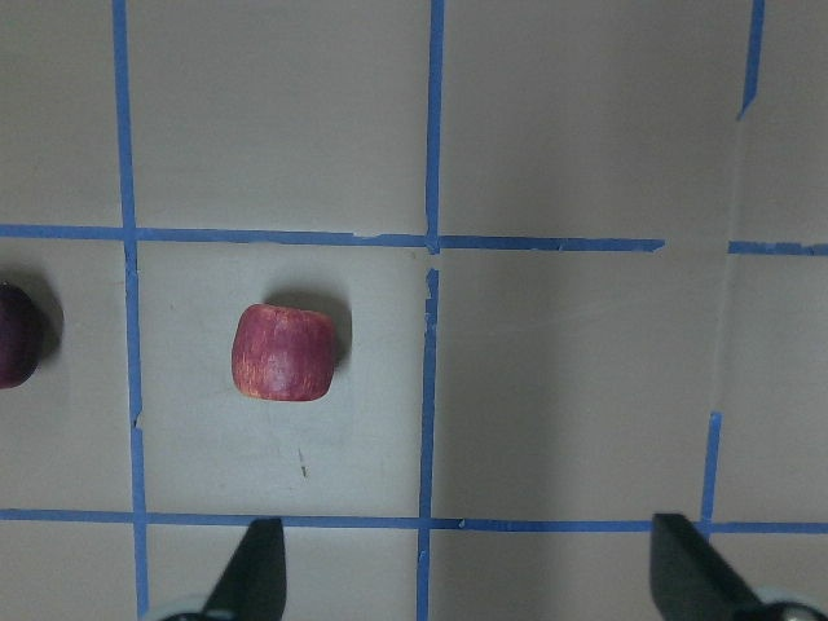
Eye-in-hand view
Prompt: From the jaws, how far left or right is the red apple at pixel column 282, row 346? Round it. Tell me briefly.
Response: 11cm left, roughly.

